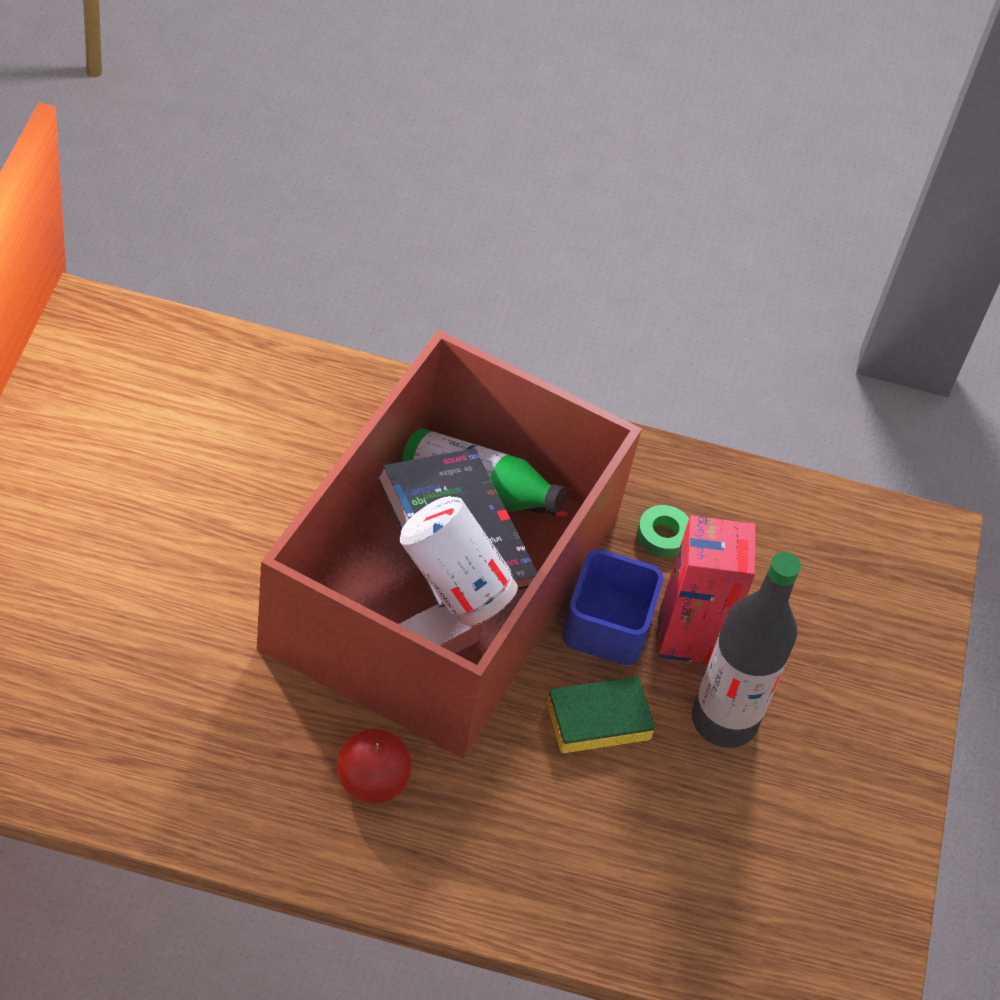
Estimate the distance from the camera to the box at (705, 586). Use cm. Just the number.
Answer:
230
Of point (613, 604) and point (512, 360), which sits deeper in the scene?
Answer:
point (512, 360)
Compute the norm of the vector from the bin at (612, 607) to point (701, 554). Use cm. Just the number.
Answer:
20
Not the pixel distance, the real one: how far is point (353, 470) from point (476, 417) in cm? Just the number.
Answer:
21
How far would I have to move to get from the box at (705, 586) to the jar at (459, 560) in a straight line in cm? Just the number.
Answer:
28
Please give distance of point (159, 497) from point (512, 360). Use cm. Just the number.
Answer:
126
